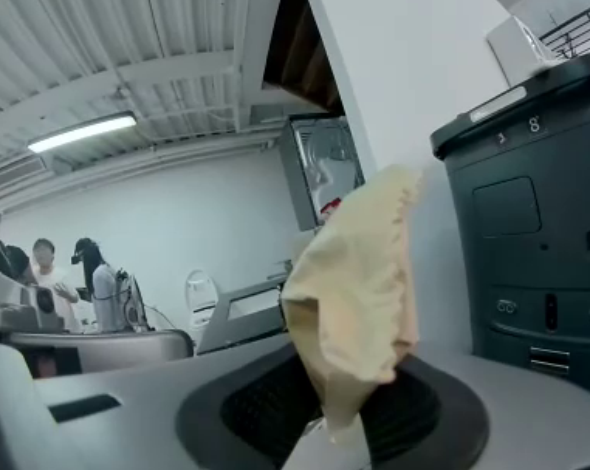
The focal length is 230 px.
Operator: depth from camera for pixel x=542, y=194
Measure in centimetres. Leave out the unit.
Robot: 29.7
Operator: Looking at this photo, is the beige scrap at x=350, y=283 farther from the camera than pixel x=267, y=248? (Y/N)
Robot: N
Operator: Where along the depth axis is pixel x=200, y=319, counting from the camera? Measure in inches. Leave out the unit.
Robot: 113.2
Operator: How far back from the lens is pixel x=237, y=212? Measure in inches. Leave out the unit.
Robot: 127.5
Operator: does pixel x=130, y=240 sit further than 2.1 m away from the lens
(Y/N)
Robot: Y
